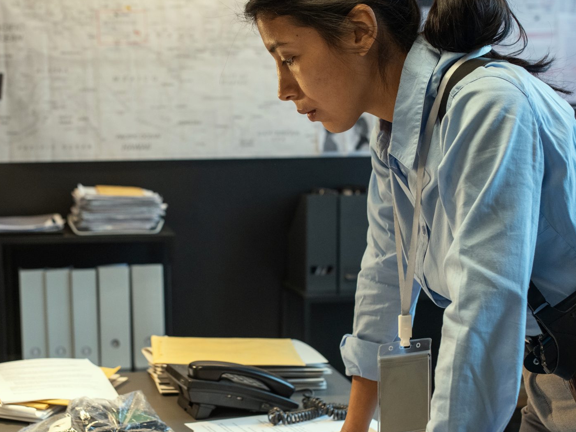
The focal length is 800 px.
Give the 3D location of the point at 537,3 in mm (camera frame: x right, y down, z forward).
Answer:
(1058, -904, 3552)

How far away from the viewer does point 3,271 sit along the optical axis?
2.91 m

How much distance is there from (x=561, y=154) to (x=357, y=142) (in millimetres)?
2520

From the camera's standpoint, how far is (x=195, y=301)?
10.9 feet

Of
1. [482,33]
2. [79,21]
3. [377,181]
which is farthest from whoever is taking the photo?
[79,21]

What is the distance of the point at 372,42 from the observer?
1029mm

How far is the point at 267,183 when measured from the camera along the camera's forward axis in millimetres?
3328

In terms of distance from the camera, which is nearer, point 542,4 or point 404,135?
point 404,135

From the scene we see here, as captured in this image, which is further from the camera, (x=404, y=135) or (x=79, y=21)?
(x=79, y=21)

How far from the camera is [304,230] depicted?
10.1ft

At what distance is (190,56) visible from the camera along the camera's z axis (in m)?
3.21

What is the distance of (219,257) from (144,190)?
1.51 feet

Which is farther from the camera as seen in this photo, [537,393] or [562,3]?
[562,3]

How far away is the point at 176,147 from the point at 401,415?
2326 millimetres

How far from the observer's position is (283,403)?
1.35 meters

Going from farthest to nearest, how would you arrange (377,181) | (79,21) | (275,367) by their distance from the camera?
(79,21) > (275,367) > (377,181)

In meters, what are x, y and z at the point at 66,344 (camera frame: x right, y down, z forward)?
(-0.81, 0.47, 2.86)

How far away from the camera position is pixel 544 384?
1.10 metres

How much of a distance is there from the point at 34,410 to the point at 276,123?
2.17 m

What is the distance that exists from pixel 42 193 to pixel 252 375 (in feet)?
6.66

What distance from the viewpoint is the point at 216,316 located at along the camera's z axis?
132 inches

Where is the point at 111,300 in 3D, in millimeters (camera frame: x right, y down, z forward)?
(-648, 311, 2875)

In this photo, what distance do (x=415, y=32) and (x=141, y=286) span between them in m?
2.05
